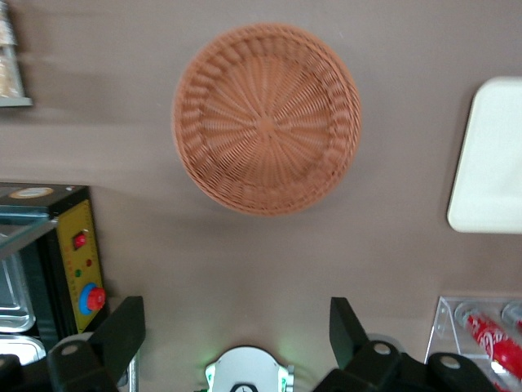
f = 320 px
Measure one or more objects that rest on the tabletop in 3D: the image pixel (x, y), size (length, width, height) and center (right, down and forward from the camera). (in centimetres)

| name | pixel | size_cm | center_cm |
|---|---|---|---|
| round wicker basket | [267, 118] | [28.3, 28.0, 5.8] | [0.9, -11.3, 51.9] |

